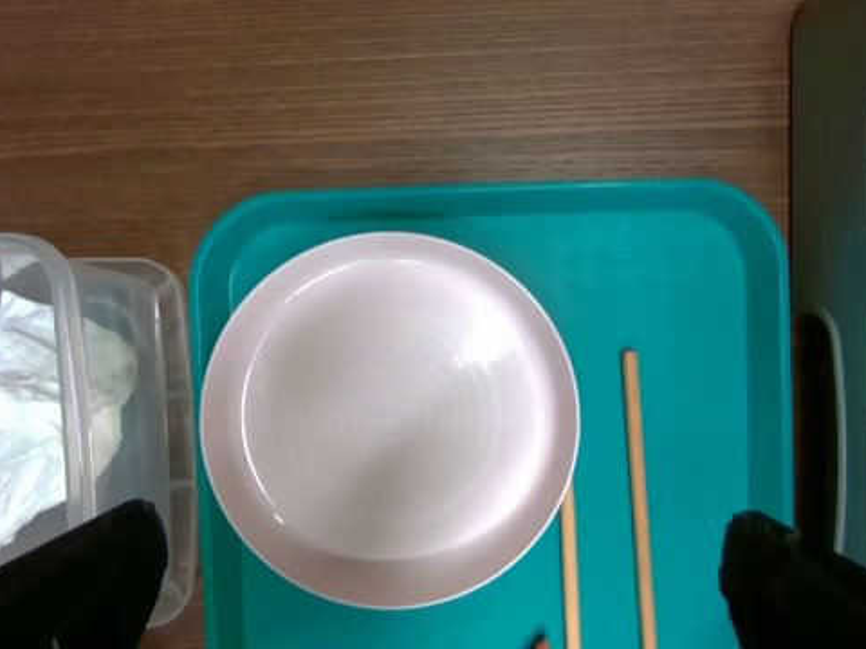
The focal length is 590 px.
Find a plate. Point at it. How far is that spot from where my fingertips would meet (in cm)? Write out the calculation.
Where the fingertips would meet: at (439, 533), depth ≈ 9.5 cm
Plate: at (390, 411), depth ≈ 30.4 cm
Ahead = object depth − fingertip depth = 30.4 − 9.5 = 20.9 cm
Right of the fingertips ≈ -2.8 cm
Down from the fingertips ≈ 1.1 cm
Total distance = √(ahead² + right² + down²) = √(20.9² + (-2.8)² + 1.1²) = 21.1 cm
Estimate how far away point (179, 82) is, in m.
0.303
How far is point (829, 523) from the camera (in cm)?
29.1
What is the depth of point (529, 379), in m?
0.301
